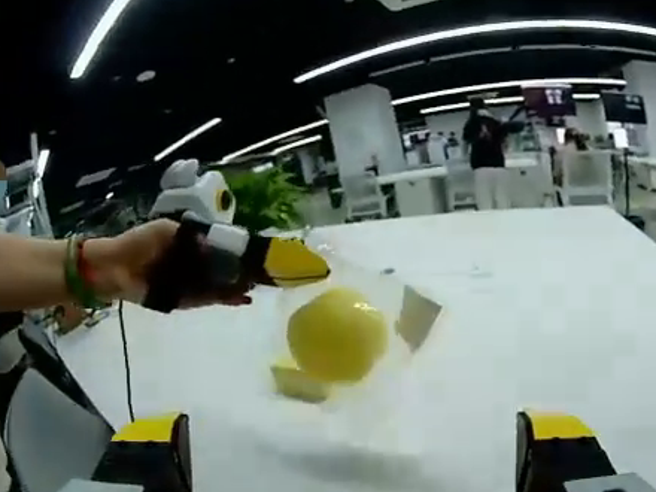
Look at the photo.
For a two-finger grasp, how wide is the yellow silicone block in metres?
Maybe 0.071 m.
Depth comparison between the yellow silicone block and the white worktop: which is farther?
That would be the white worktop.
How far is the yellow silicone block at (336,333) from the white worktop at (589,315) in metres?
I get 0.393 m.
